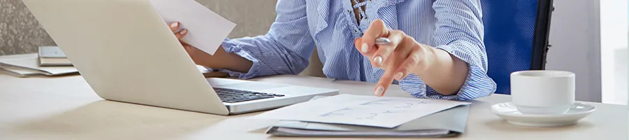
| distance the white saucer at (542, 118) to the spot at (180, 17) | 2.2 ft. |
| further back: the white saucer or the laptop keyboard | The laptop keyboard. |
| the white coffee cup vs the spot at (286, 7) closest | The white coffee cup. |
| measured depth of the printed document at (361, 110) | 4.9 ft. |
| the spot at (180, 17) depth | 5.8 ft. |
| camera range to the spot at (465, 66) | 5.7 ft. |
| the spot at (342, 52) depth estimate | 7.2 ft. |
